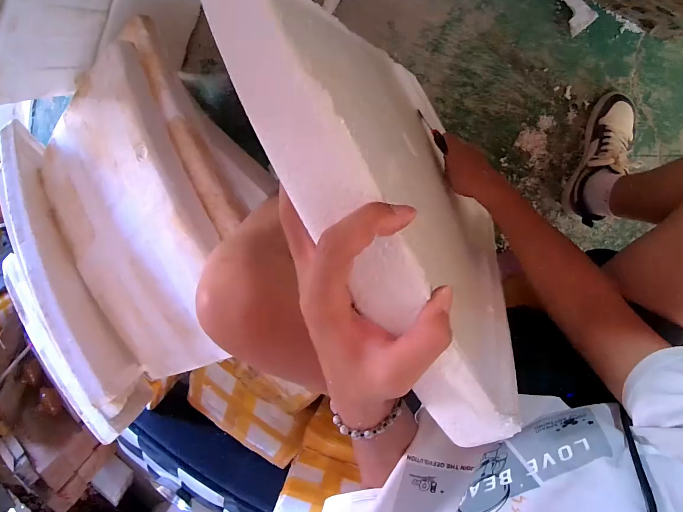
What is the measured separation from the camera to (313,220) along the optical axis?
20.4 cm

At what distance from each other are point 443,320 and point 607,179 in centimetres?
53.5

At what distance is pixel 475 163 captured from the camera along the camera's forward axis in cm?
50.0

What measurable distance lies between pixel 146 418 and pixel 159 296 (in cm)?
92.7

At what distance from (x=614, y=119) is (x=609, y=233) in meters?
0.268

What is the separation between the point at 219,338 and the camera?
0.361 m

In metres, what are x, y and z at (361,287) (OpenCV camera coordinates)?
(0.011, 0.018, 0.207)

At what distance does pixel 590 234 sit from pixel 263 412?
1079mm

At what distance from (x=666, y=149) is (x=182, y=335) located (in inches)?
41.62

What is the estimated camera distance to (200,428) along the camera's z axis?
126.9cm

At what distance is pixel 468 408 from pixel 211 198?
48.2 cm

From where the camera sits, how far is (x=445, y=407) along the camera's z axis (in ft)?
0.728

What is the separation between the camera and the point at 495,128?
0.656 m

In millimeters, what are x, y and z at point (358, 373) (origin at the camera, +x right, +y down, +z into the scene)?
(8, 69, 204)

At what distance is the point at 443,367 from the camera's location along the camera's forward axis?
0.695 feet

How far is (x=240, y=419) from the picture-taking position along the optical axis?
45.75 inches

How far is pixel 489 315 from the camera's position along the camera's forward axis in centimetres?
36.3

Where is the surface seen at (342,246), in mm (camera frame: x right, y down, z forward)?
(1, -5, 180)
